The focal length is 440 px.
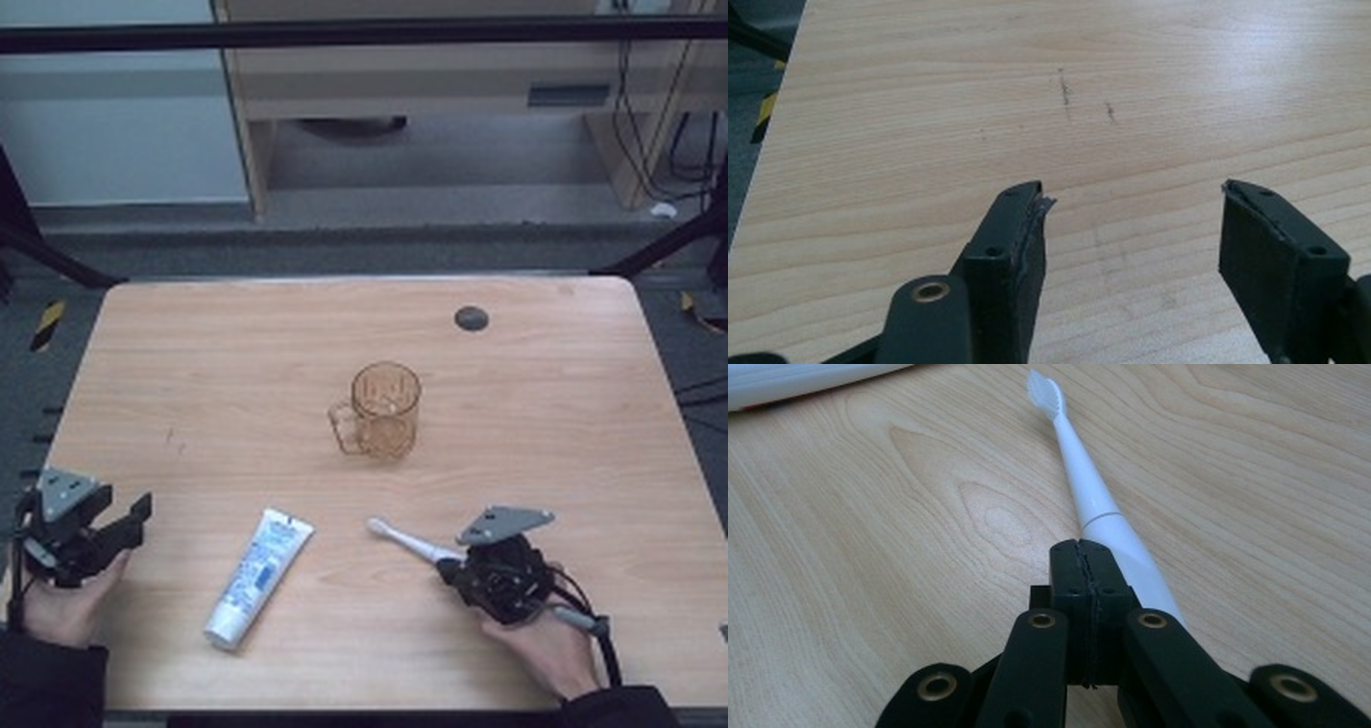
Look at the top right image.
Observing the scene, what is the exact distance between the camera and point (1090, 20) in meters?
0.271

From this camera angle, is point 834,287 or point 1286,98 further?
point 1286,98

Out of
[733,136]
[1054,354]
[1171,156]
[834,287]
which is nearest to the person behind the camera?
[1054,354]

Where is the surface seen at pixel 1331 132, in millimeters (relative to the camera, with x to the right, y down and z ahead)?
(137, -24, 202)

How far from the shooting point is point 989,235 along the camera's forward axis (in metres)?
0.081

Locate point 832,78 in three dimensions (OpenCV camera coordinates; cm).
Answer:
(-12.0, -5.8, 25.6)

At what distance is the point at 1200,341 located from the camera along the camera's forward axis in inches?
5.89

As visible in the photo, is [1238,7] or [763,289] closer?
[763,289]

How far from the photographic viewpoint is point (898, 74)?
0.254 meters

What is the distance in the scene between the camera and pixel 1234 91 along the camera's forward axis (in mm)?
224

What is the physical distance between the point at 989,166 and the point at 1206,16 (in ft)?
0.547

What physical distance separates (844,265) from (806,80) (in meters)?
0.129

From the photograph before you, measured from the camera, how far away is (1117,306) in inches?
6.32

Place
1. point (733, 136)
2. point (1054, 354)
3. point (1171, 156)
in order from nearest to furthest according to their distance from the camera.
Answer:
1. point (1054, 354)
2. point (1171, 156)
3. point (733, 136)

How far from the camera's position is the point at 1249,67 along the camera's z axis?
9.22 inches

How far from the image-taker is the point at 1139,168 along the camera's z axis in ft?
0.651

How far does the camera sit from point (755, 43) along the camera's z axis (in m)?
1.138

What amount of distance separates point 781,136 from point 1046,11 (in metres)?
0.164

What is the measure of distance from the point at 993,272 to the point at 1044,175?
0.422ft

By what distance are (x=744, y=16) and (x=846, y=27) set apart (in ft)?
4.386

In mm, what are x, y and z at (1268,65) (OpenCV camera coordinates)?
(122, -65, 234)

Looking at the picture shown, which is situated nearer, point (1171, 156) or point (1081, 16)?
point (1171, 156)

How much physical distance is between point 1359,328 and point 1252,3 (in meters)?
0.265
